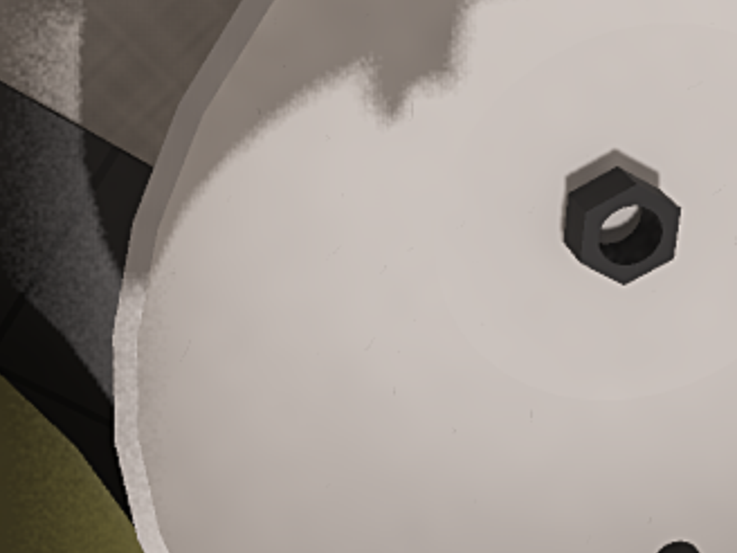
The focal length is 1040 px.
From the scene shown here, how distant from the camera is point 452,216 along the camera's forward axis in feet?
0.60

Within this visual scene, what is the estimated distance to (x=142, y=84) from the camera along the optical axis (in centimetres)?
16.8

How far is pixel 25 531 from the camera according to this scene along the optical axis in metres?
0.18

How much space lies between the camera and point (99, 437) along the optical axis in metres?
0.20

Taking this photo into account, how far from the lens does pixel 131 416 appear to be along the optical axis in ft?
0.43

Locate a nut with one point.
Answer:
(632, 248)

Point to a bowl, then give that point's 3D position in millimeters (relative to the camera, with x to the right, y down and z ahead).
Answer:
(428, 149), at (10, -21, 175)
